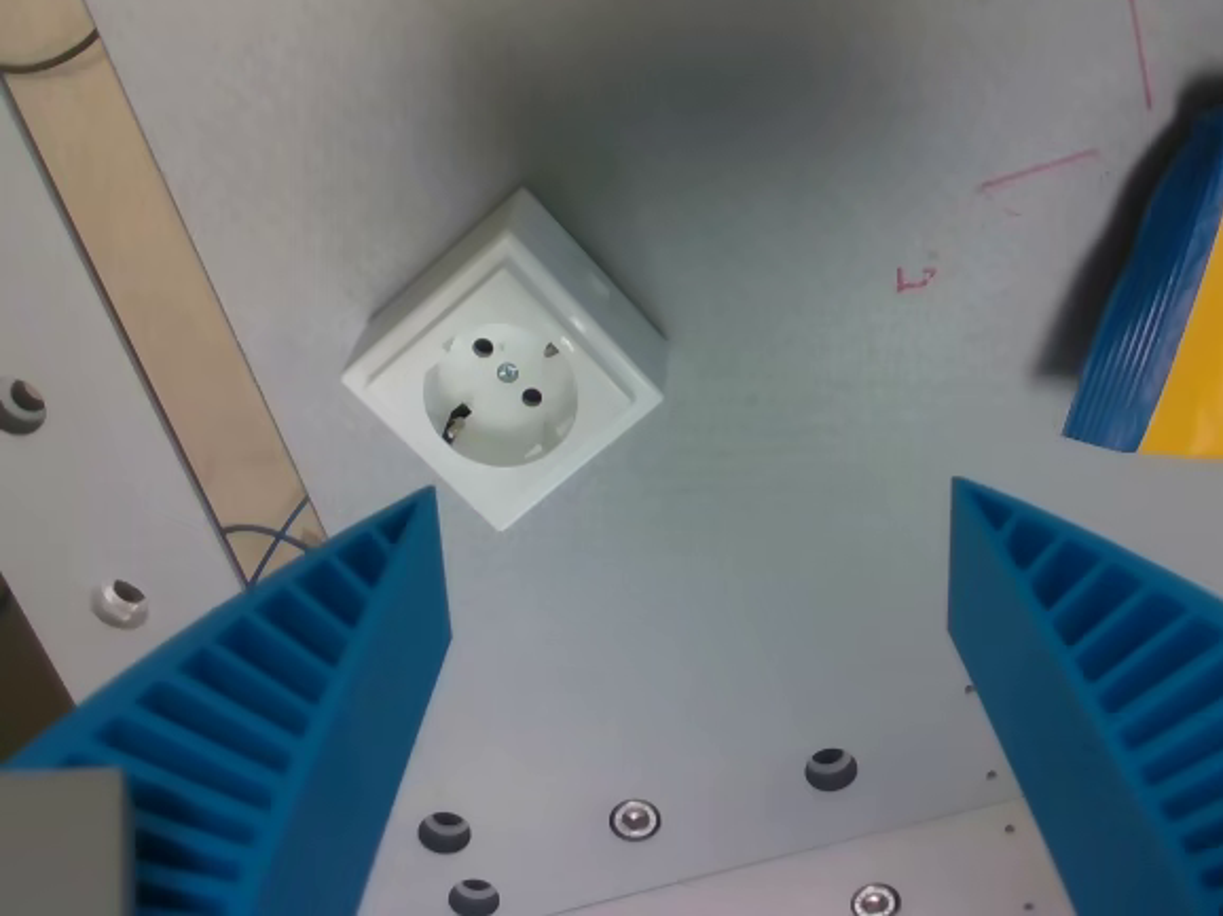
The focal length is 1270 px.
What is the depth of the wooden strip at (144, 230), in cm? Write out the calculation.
Actual span ≈ 3.6 cm
Edges: (87, 257), (179, 215)
Apparent span = √((179 − 87)² + (257 − 215)²) = 101 px
Distance = focal length × actual span / apparent span = 1270 × 3.6 / 101 = 45.3 cm
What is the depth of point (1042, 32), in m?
0.415
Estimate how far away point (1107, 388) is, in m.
0.430
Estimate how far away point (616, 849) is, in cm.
56.0
